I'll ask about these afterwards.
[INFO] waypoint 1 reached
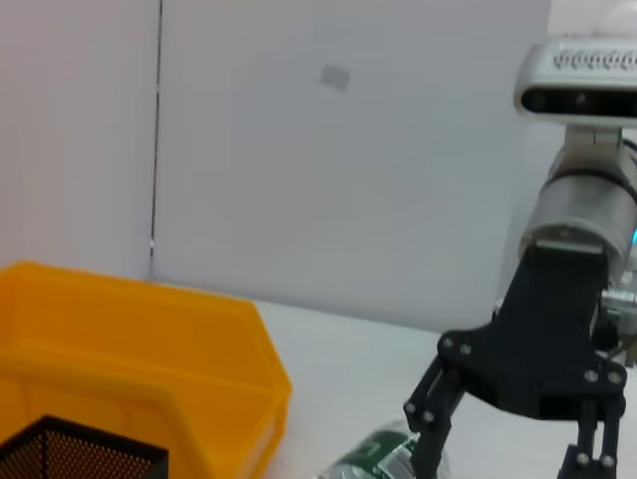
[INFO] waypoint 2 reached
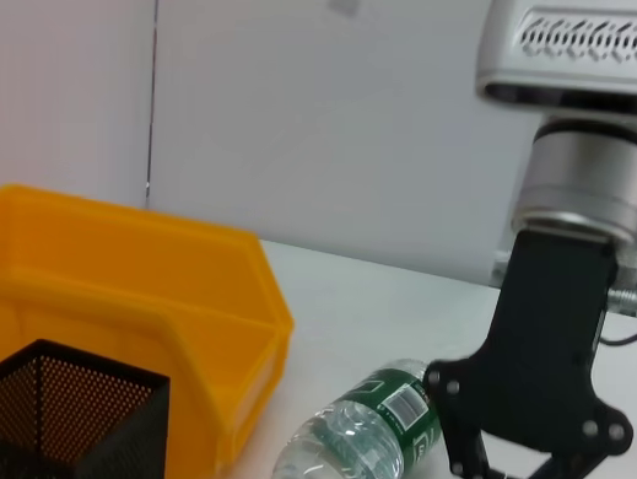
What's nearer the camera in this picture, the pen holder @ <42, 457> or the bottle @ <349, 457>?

The pen holder

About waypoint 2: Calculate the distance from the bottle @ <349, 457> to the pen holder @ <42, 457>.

6.8 inches

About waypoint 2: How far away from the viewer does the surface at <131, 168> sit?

31.8 inches

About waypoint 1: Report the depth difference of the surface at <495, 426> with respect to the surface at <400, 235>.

-7.3 inches

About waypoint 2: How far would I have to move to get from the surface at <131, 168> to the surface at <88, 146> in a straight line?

4.1 inches

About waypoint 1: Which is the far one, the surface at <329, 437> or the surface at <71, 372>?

The surface at <329, 437>

